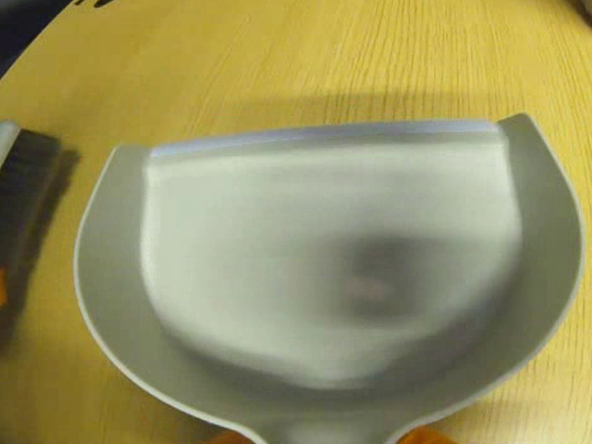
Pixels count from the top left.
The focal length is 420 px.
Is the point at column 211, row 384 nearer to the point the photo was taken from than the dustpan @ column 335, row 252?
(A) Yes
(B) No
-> (A)
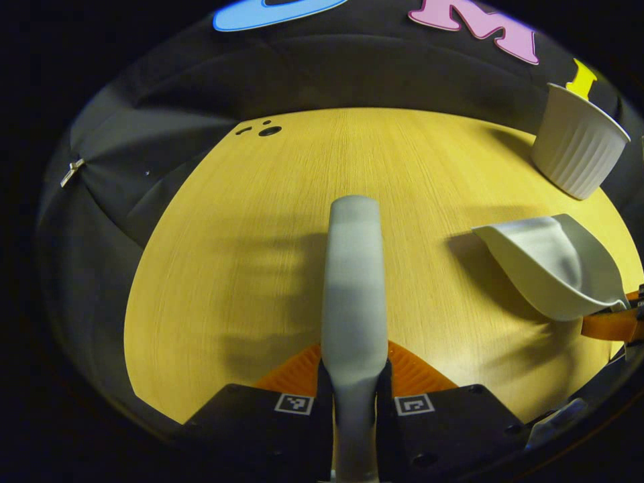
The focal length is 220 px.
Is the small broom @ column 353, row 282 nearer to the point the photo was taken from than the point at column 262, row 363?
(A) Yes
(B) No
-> (A)
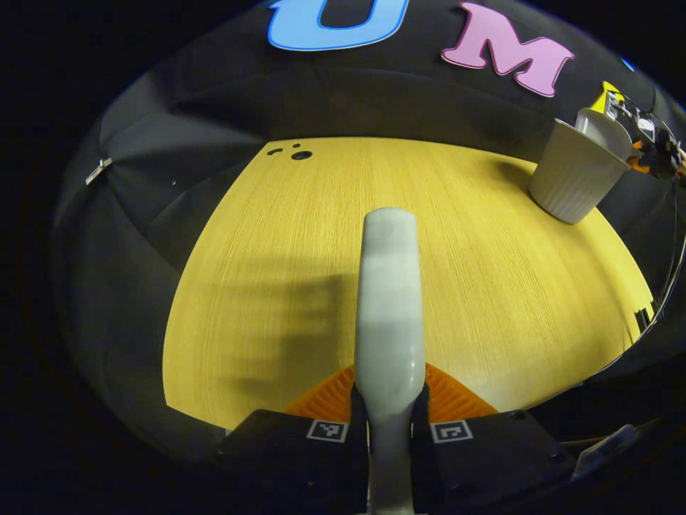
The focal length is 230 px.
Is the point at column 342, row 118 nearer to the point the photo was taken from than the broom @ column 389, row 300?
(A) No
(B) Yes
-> (A)
